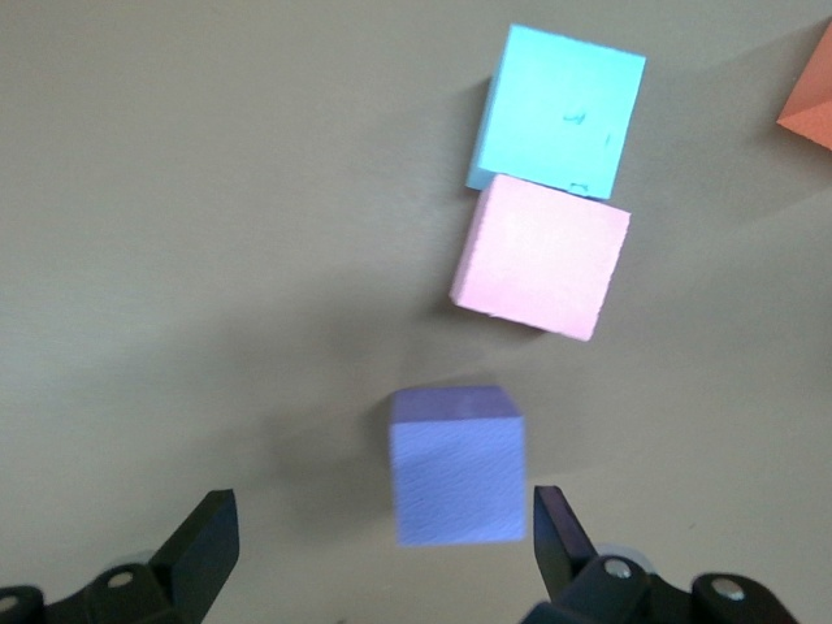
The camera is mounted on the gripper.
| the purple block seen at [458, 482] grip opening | 6.2 centimetres |
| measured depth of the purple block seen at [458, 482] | 23.1 centimetres |
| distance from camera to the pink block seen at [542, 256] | 22.3 centimetres |
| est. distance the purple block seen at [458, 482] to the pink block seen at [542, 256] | 11.0 centimetres |
